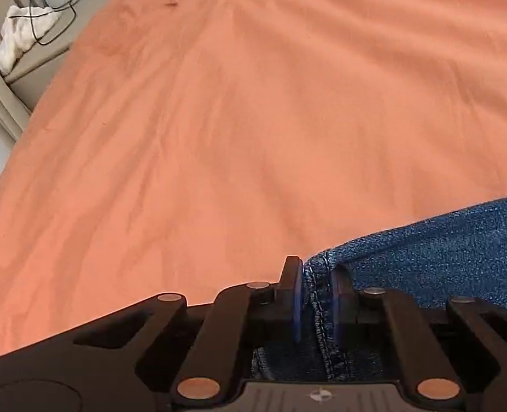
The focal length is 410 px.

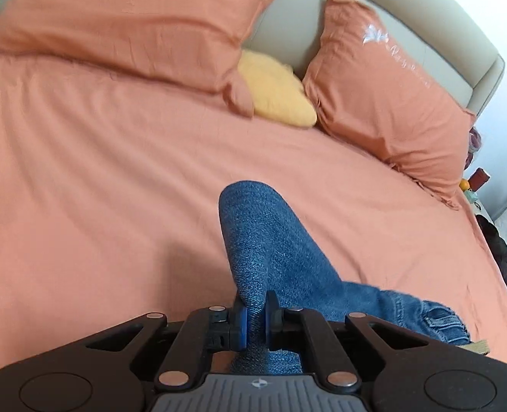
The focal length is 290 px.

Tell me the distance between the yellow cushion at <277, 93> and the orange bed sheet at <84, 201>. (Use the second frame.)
18.9 inches
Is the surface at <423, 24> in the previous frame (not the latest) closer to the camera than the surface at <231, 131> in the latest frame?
yes
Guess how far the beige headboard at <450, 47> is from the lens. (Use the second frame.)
31.1 inches
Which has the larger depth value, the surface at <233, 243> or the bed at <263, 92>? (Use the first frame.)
the bed at <263, 92>
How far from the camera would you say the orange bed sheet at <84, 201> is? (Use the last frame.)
11.3 inches
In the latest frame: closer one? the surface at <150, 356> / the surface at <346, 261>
the surface at <150, 356>
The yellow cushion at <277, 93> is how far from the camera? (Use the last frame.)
24.1 inches
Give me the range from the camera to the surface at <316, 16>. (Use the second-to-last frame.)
14.3 inches
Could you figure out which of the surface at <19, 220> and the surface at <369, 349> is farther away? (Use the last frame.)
the surface at <19, 220>
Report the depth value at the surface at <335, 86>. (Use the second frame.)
25.1 inches
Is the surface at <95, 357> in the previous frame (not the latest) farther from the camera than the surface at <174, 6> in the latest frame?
no
